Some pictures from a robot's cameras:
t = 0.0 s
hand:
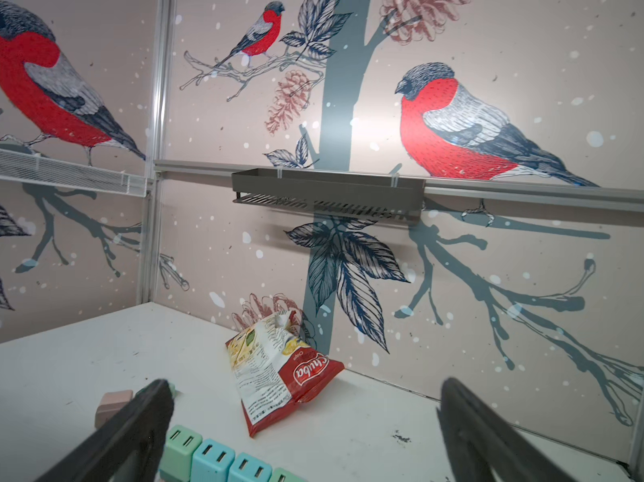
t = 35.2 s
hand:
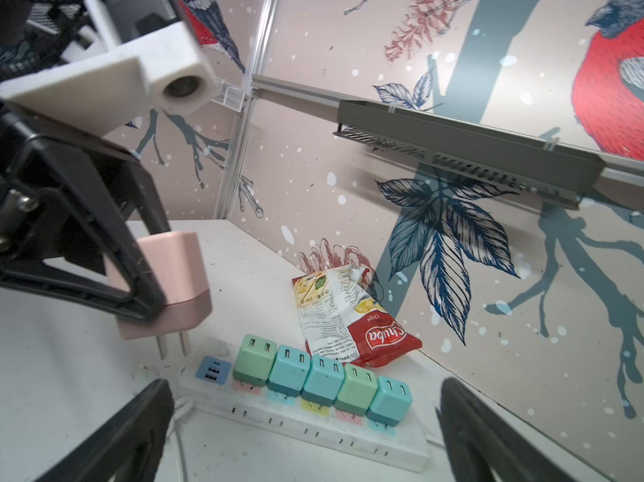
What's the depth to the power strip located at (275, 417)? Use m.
0.299
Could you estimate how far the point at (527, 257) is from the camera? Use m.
0.527
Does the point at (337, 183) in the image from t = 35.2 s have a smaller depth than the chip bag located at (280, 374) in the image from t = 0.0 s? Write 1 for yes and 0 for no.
0
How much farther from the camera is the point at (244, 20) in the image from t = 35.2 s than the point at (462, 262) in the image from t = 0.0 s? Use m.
0.143
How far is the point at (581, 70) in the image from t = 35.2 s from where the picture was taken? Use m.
0.476
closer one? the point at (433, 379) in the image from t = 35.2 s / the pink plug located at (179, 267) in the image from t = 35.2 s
pink plug located at (179, 267) in the image from t = 35.2 s
